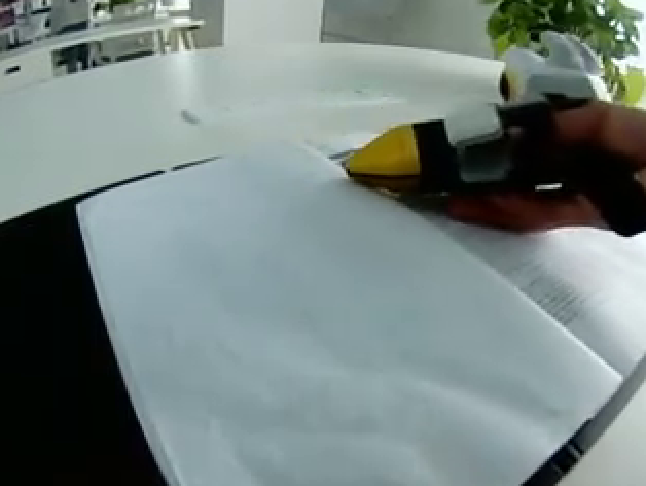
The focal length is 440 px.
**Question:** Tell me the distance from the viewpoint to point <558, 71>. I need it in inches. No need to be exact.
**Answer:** 10 in

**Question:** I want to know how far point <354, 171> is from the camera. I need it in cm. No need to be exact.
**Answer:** 28 cm

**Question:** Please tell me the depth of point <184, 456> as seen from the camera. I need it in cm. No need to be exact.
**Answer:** 13 cm

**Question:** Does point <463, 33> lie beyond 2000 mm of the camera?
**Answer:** yes

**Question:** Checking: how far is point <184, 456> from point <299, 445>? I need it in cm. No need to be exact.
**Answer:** 4 cm

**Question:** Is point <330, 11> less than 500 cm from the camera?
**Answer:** yes

